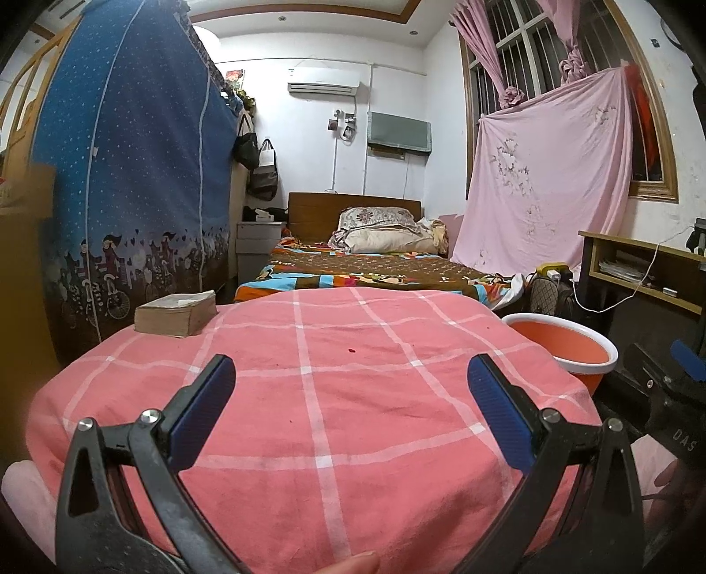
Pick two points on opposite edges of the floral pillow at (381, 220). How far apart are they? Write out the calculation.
Actual size ≈ 73.7 cm
Endpoints: (334, 233), (410, 213)
Apparent size = √((410 - 334)² + (233 - 213)²) = 79 px
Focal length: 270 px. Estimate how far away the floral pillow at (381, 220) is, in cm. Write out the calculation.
Depth = focal length · actual size / apparent size = 270 · 73.7 / 79 = 251.9 cm
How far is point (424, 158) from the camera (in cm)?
282.5
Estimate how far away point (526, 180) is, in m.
1.36
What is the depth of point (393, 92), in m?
2.61
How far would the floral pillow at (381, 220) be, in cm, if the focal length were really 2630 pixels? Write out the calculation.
Depth = focal length · actual size / apparent size = 2630 · 73.7 / 79 = 2453.6 cm
